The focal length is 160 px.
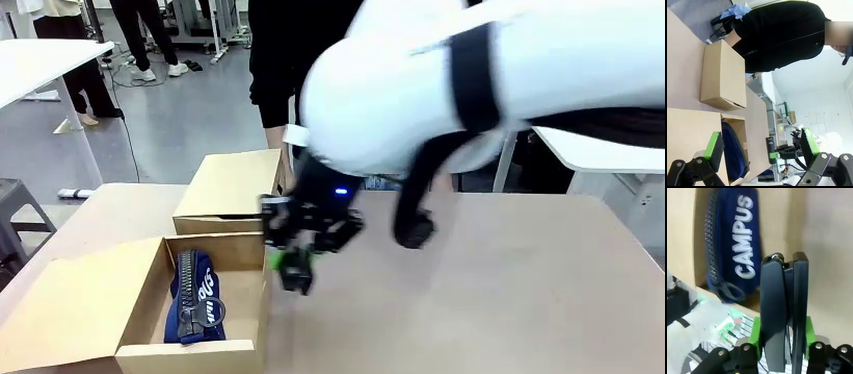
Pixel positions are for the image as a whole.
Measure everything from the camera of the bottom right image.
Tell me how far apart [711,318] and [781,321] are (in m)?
0.490

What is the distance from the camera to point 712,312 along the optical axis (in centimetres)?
57.6

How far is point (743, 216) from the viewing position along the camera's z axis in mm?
283

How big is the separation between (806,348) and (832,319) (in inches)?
8.79

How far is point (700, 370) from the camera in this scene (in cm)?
8.8

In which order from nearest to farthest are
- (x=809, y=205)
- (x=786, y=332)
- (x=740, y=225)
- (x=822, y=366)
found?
(x=822, y=366)
(x=786, y=332)
(x=809, y=205)
(x=740, y=225)

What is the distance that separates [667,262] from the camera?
407 mm

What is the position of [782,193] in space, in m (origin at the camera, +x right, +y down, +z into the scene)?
(0.038, -0.161, 0.272)

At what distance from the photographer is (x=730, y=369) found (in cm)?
9.9

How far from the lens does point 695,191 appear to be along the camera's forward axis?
26.5 cm

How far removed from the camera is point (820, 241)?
10.60 inches

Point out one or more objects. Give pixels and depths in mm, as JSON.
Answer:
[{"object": "black stapler", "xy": [783, 310], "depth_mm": 118}]

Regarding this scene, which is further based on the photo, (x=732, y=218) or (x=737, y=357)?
(x=732, y=218)

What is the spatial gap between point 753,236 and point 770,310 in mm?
213

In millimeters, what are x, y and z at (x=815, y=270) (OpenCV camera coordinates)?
(101, -20, 290)

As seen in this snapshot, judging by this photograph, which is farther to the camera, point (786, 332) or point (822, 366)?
point (786, 332)

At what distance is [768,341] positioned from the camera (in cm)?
13.0

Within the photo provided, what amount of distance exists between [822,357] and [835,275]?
0.218m
